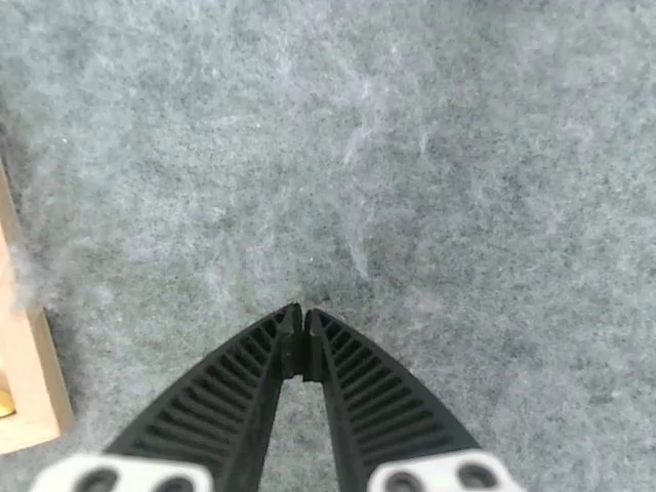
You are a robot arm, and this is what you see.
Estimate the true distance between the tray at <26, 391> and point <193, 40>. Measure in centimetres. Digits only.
11.5
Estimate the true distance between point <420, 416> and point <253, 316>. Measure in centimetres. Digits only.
7.1
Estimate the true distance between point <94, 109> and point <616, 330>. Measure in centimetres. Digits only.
18.4
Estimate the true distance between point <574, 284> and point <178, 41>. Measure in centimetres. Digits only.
15.1
